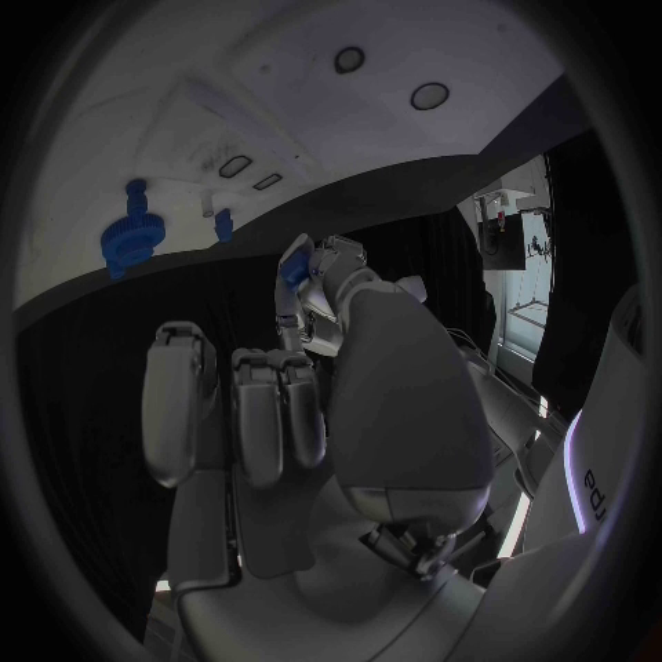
Who is nearer to the camera, point (461, 294) or point (280, 138)?
Point (280, 138).
What's the camera's distance to point (488, 254)?
About 1.167 m.
Let me check the distance from point (435, 182) to point (430, 232).
About 1.056 m.
How far is point (488, 254) away from point (280, 138)?
About 1.828 m.
What's the depth to point (435, 182)?
About 0.219 m.
